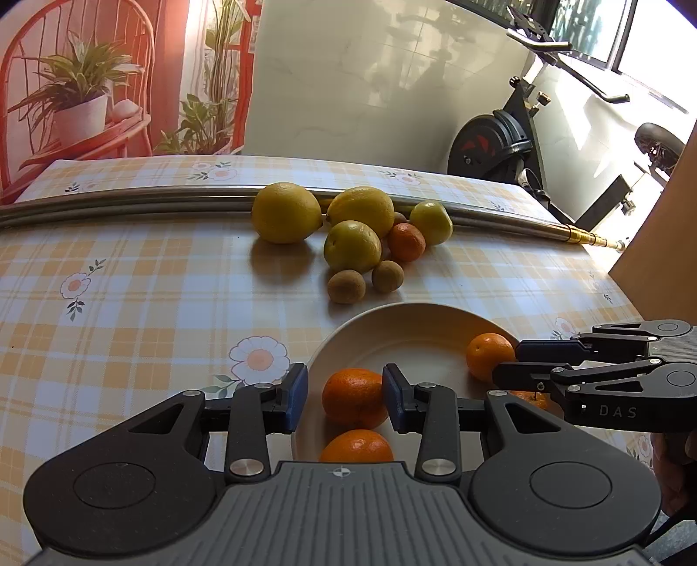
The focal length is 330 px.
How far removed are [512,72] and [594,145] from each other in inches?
25.16

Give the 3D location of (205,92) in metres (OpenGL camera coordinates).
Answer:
(-0.405, 0.597, -0.770)

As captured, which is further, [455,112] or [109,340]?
[455,112]

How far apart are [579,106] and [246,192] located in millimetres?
1398

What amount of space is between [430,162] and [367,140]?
363 millimetres

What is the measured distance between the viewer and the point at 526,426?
76 mm

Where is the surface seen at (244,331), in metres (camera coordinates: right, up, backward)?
(-0.068, -0.026, -0.219)

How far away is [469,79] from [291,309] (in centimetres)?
156.6

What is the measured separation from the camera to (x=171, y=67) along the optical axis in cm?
58.6

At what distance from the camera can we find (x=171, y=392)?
174mm

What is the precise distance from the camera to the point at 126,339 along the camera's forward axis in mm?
189

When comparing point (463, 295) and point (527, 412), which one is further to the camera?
point (463, 295)

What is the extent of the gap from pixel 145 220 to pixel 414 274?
27.1 centimetres

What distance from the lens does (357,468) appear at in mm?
60

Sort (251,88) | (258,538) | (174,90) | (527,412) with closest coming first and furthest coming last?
(258,538), (527,412), (174,90), (251,88)

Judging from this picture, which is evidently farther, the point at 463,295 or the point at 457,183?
the point at 457,183

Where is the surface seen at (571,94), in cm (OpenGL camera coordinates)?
(96.5, 84.0, -91.6)

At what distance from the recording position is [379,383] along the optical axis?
15.5 cm

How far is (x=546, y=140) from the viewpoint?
108.7 centimetres

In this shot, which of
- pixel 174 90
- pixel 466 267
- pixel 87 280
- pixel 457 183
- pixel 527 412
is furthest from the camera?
pixel 174 90

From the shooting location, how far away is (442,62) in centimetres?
114.8

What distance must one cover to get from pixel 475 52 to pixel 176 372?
1.676m

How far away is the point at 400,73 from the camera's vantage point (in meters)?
1.166
